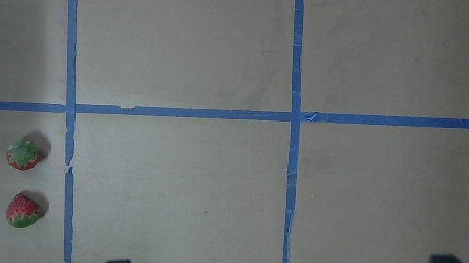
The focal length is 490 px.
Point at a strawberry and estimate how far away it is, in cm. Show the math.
Pixel: (23, 212)
Edge pixels: (12, 202), (32, 223)
Size in pixels = sqrt((32 - 12)^2 + (223 - 202)^2) = 29 px
Actual size ≈ 3.1 cm
Depth = focal length * actual size / size in pixels = 490 * 3.1 / 29 = 52.4 cm
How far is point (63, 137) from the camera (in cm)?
53.4
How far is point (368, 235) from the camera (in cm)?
52.8
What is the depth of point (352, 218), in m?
0.53
